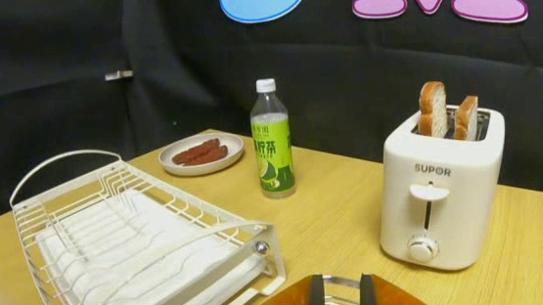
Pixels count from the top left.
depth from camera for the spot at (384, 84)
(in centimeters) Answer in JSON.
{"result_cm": 61.0}
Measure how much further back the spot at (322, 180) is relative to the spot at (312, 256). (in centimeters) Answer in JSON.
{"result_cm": 19.0}
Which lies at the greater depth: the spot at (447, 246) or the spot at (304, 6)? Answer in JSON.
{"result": "spot at (304, 6)"}
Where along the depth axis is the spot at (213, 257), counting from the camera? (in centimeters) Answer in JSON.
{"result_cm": 37.9}
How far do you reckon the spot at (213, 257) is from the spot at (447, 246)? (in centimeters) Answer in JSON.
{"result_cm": 27.5}
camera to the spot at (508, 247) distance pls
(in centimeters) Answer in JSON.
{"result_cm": 31.0}
